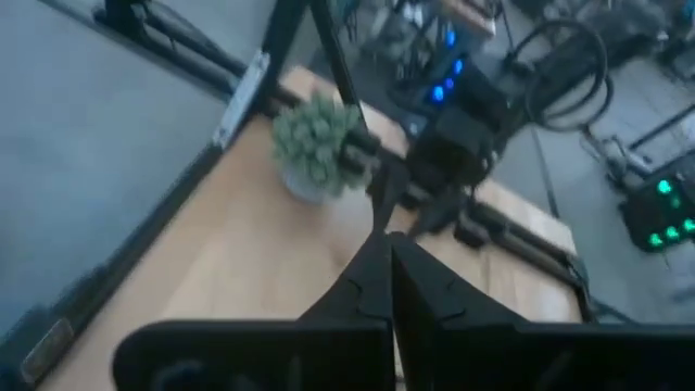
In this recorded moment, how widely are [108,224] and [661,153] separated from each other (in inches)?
184.53

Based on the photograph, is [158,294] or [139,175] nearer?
[158,294]

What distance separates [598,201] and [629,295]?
98.6 cm

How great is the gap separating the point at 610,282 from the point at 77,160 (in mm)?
3207

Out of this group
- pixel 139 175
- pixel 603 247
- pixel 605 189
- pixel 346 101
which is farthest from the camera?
pixel 605 189

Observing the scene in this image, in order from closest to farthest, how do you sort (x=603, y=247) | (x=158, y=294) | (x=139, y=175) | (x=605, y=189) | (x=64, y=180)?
1. (x=158, y=294)
2. (x=64, y=180)
3. (x=139, y=175)
4. (x=603, y=247)
5. (x=605, y=189)

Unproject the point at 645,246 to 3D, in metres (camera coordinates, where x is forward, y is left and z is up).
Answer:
(3.039, -2.594, -0.427)

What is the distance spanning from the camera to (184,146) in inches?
53.16

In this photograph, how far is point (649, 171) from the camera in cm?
347.4

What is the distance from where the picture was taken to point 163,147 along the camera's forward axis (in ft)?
4.292

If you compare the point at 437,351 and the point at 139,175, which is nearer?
the point at 437,351

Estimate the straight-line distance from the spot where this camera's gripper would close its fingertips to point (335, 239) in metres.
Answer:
0.422

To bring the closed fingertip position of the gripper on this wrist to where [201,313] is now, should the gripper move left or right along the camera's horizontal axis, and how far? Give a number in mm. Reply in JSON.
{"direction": "left", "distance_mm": 169}

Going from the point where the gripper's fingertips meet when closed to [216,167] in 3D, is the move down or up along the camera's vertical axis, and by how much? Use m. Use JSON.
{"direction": "up", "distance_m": 0.059}

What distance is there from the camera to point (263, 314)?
0.416m

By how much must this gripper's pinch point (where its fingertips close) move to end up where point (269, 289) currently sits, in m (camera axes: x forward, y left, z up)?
(0.329, 0.105, -0.096)

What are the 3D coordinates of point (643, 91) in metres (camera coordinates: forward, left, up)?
(3.816, -3.233, 1.143)

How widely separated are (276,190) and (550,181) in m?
3.073

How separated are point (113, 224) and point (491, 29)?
165.0 cm

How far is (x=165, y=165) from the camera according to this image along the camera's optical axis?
126.2cm

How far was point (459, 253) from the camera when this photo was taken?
0.635 metres

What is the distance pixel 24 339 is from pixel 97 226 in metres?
0.933

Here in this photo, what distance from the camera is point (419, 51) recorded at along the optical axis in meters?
2.367

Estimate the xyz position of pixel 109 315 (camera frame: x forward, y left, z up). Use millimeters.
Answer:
(345, 233, -117)

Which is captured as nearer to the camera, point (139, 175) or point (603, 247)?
point (139, 175)

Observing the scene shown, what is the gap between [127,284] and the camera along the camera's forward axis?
1.209 feet

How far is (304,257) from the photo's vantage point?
48.5 centimetres
